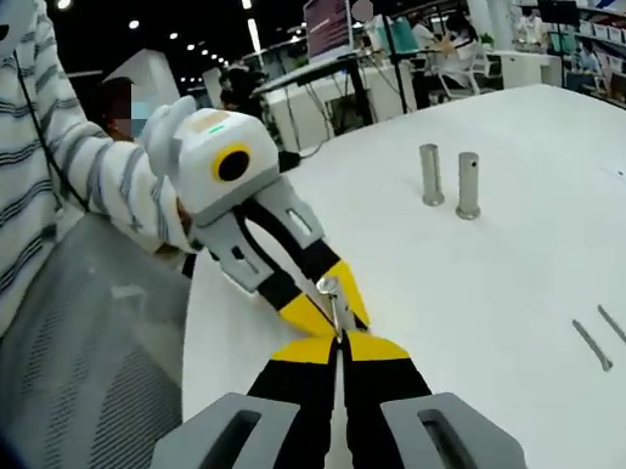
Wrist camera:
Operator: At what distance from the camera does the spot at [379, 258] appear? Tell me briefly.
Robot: Close to 0.225 m.
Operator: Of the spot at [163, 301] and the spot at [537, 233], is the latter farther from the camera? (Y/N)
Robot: N
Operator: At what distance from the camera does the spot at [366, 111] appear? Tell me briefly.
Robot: About 0.794 m from the camera.
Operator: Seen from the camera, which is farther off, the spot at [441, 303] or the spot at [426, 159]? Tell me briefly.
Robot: Looks like the spot at [426, 159].
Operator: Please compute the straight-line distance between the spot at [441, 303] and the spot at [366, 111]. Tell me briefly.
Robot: ~0.789 m
